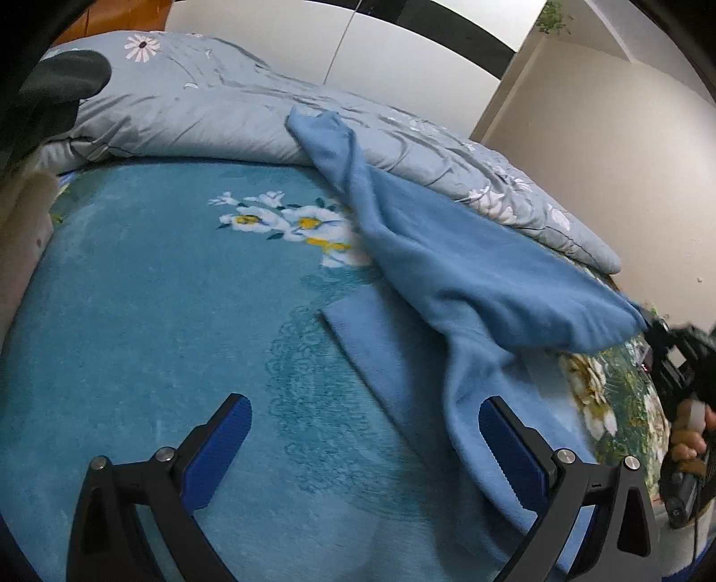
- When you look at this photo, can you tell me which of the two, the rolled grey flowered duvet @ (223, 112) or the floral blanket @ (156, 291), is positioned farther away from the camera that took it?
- The rolled grey flowered duvet
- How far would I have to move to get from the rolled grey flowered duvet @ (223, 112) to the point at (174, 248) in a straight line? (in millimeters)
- Roughly 281 mm
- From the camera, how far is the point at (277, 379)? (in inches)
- Roughly 6.3 in
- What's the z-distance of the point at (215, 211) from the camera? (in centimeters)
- Roughly 23.9 cm
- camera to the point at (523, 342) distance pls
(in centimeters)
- Roughly 20.0 cm
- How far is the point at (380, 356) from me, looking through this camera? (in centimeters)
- Roughly 19.6 cm
